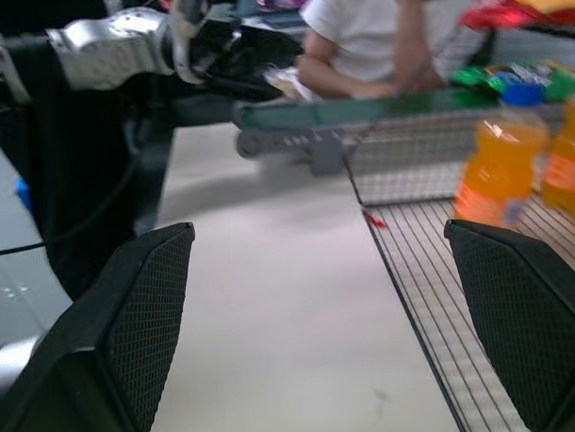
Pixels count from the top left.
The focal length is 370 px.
1. Compare the surface at (432,199) with the surface at (522,358): which one is closer to the camera?
A. the surface at (522,358)
B. the surface at (432,199)
A
2. Say whether the surface at (454,374) is located less than 21 inches from the camera that shot this.
A. No
B. Yes
B
3. Range to the surface at (419,219)?
A. 8.9 inches
B. 4.8 inches
C. 16.5 inches
C
4. Please tell me the depth of the surface at (436,162) as seen from the camera.
A. 30.5 inches
B. 20.7 inches
C. 44.9 inches
D. 66.2 inches
B
5. Give me the range from the camera to the surface at (528,71).
A. 23.0 inches
B. 45.9 inches
C. 5.8 inches
D. 11.5 inches
A
6. Depth estimate for the surface at (515,65), please.
A. 40.5 inches
B. 8.2 inches
C. 23.8 inches
D. 14.0 inches
C
7. How far from the surface at (419,219) is the surface at (515,65)?
A. 29.7 inches
B. 15.1 inches
B
8. How far is the surface at (432,199) located from the surface at (436,162)?
A. 8.8 inches
B. 1.9 inches
C. 0.9 inches
D. 4.1 inches
D
